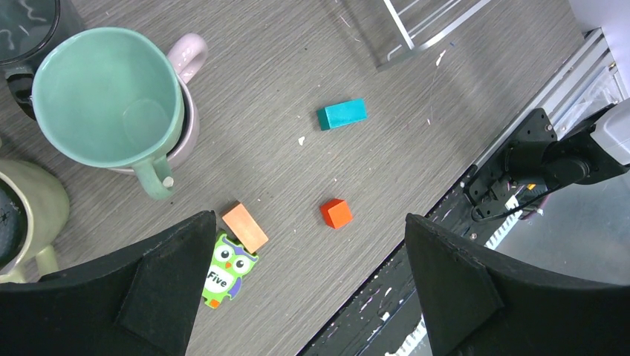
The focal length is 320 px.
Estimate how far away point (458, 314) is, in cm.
9.4
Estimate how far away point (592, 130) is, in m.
0.350
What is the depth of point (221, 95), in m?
0.335
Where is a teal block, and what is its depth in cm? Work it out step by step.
Pixel: (337, 115)
Edge pixels: (319, 120), (365, 107)
Apparent span = sqrt((365 - 319)**2 + (120 - 107)**2) = 48 px
Actual span ~ 5.5 cm
Depth = focal length * actual span / apparent span = 320 * 5.5 / 48 = 36.7 cm
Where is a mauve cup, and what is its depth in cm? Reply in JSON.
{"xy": [186, 55], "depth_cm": 25.1}
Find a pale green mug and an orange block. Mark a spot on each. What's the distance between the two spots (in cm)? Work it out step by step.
Pale green mug: pixel (108, 104), depth ~ 23.9 cm
Orange block: pixel (335, 209), depth ~ 36.4 cm
Offset across the image ~ 20.0 cm
Depth offset = 36.4 - 23.9 = 12.5 cm
Straight-line distance = sqrt(offset across the image**2 + depth offset**2) = sqrt(20.0**2 + 12.5**2) = 23.6 cm
